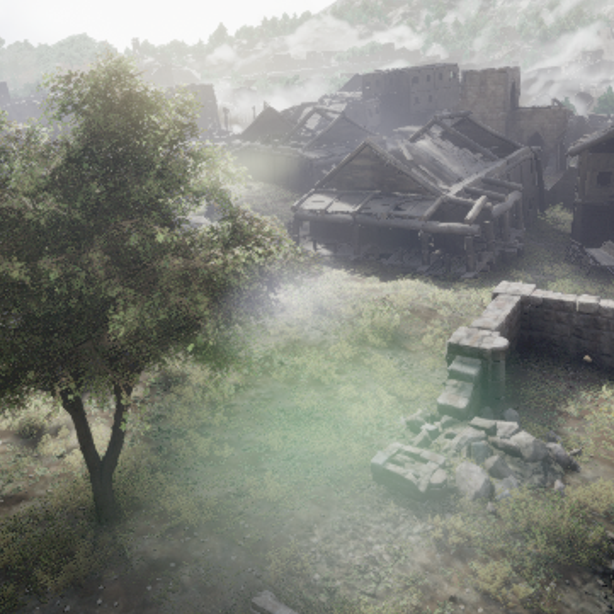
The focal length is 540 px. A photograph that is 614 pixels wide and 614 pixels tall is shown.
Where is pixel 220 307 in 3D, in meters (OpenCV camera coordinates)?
(-1.65, -0.06, 10.19)

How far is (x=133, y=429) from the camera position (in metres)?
15.9

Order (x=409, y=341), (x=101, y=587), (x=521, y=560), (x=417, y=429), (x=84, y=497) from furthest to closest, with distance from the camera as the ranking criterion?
(x=409, y=341), (x=417, y=429), (x=84, y=497), (x=521, y=560), (x=101, y=587)

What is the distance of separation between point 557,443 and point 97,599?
11.9 m

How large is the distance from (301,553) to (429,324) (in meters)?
13.0

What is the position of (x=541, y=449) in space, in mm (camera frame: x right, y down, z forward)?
(5875, 3454, 15038)

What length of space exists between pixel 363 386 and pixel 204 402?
5236 millimetres

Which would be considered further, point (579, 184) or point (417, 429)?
point (579, 184)

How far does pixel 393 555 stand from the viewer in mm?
12243

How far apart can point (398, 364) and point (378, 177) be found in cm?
1540

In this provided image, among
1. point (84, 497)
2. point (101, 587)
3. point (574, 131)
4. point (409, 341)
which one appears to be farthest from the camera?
point (574, 131)

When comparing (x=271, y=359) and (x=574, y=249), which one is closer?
(x=271, y=359)

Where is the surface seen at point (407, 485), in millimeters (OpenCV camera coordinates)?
(2259, 3996, 13650)

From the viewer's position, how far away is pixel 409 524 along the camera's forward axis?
13021mm

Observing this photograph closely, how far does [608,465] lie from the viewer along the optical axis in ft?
50.6

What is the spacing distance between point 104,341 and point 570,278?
26166 mm

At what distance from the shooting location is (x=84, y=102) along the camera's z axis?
938 centimetres

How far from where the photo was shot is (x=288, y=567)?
37.9 ft

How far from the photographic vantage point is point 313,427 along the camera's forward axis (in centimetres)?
1567

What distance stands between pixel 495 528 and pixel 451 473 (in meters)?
1.79

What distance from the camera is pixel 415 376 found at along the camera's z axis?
1956 centimetres

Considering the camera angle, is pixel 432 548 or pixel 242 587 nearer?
pixel 242 587

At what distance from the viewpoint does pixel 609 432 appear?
659 inches
